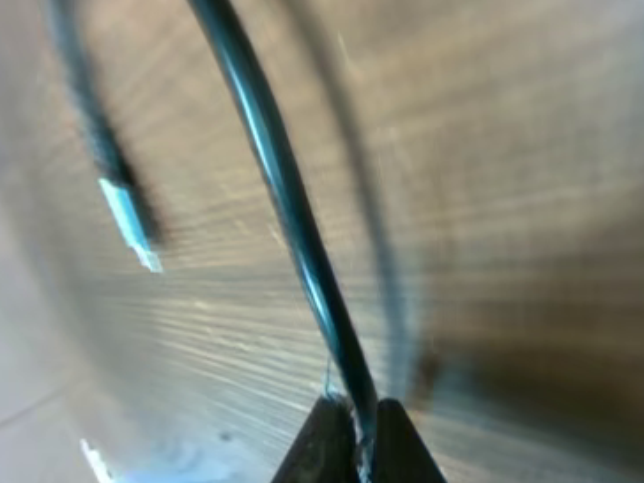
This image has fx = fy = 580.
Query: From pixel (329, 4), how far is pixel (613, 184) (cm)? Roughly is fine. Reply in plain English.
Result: The distance from pixel (329, 4) to pixel (613, 184) is 5 cm.
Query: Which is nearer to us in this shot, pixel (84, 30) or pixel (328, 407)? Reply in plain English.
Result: When pixel (84, 30) and pixel (328, 407) are compared by distance to the camera, the closer is pixel (328, 407).
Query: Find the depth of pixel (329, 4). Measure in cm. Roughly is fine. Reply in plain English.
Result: The depth of pixel (329, 4) is 8 cm.
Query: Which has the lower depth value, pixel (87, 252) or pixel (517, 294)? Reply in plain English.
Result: From the camera's viewpoint, the closer of pixel (87, 252) and pixel (517, 294) is pixel (517, 294).
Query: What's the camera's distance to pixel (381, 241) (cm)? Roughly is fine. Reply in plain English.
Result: Seen from the camera, pixel (381, 241) lies at a depth of 10 cm.
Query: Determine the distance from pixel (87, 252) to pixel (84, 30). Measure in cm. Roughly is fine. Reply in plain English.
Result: The vector from pixel (87, 252) to pixel (84, 30) has a length of 14 cm.
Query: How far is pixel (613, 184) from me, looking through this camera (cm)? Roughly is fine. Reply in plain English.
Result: The camera is separated from pixel (613, 184) by 6 cm.
